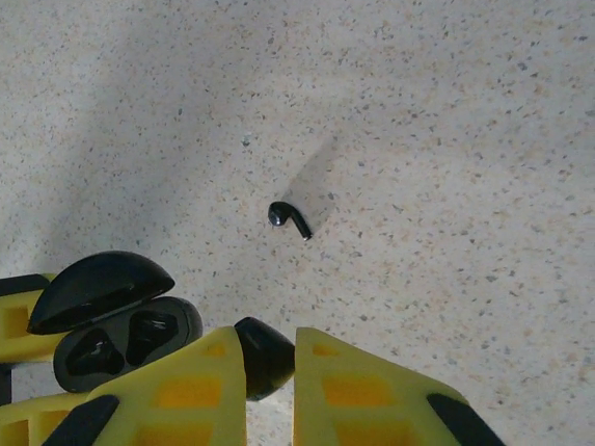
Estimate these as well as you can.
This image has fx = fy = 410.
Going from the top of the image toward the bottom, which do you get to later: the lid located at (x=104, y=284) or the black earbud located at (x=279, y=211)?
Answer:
The lid
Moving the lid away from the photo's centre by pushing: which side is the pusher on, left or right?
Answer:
Right
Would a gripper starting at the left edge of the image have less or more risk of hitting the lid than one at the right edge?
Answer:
More
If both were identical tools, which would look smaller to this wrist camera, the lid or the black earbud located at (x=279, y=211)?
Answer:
The black earbud
